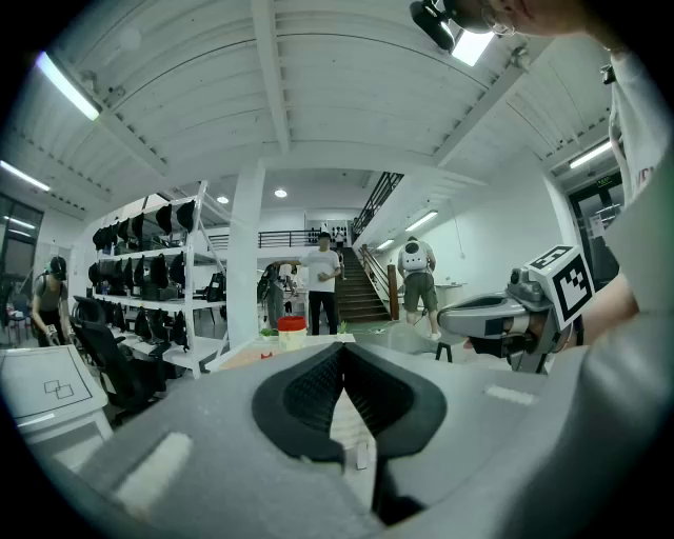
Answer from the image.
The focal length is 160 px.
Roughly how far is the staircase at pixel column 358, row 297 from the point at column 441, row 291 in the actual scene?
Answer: approximately 2.10 m
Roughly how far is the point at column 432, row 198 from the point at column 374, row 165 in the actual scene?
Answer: approximately 1.92 m
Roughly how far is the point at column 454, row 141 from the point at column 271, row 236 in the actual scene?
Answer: approximately 7.07 m
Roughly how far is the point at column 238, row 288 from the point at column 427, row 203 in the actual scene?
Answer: approximately 3.85 m
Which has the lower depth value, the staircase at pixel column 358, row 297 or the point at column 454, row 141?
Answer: the point at column 454, row 141
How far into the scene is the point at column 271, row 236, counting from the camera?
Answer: approximately 6.83 m
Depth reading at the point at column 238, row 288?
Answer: approximately 1.33 m
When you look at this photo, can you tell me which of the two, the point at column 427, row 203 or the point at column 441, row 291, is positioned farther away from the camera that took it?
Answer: the point at column 427, row 203
